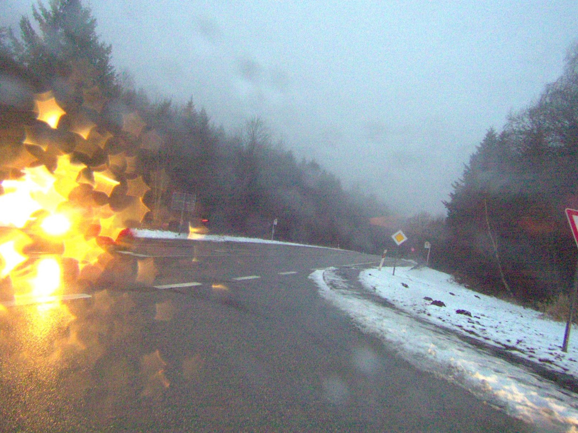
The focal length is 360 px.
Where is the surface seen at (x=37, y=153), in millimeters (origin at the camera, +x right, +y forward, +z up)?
(-21301, 29320, 5167)

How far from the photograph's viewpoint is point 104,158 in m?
33.4

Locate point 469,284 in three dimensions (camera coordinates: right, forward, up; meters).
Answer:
(11.46, 23.21, -4.19)

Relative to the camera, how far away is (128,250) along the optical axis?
41.4 ft

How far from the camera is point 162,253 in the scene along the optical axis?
525 inches

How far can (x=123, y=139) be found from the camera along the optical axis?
37.5 metres

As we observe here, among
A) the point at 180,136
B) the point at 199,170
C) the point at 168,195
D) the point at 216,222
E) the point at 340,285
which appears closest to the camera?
the point at 340,285

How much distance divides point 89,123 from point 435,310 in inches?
1333

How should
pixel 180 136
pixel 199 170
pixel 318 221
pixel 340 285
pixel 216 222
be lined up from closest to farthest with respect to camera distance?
pixel 340 285
pixel 180 136
pixel 199 170
pixel 216 222
pixel 318 221

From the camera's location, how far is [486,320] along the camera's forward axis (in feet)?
30.3

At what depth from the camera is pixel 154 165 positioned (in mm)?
32767

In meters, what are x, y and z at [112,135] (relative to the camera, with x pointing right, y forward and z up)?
(-17.75, 35.30, 7.86)

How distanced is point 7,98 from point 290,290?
30.7m

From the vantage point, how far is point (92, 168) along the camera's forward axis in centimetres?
3276

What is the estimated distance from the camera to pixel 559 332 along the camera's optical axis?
959 centimetres

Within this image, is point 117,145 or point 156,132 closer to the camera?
point 156,132

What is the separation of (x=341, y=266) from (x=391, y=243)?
2.76 metres

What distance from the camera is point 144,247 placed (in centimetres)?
1348

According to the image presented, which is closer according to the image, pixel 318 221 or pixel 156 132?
pixel 156 132

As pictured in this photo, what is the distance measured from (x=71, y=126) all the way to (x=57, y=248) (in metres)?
25.7

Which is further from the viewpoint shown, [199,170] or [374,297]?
[199,170]

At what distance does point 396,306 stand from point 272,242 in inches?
1508

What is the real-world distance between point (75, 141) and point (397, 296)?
1174 inches
